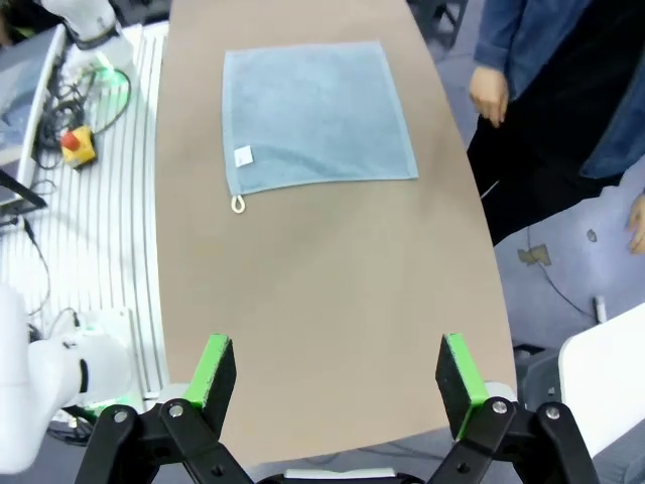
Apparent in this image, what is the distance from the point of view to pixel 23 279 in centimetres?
67.0

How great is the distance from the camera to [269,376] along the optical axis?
0.554m

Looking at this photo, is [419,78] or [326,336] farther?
[419,78]

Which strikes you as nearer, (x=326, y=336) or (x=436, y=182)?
(x=326, y=336)

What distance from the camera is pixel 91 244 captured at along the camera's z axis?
2.320 ft

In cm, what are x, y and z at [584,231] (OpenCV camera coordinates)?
(144.8, -11.0, 168.4)

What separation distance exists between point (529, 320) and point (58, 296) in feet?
5.985

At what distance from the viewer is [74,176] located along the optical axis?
741 millimetres

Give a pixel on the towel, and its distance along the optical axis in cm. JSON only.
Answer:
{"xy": [314, 113], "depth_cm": 67.0}

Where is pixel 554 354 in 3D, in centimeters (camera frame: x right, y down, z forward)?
(82.2, 36.9, 109.2)

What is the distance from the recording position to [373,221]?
63.0cm

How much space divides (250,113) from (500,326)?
2.022 feet

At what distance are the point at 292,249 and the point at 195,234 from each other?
17.0 centimetres

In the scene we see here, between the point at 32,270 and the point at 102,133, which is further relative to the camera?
the point at 102,133

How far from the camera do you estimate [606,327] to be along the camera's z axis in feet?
2.088

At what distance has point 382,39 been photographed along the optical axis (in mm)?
738

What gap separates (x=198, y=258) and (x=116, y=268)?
266 mm

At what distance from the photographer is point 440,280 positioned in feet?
2.025
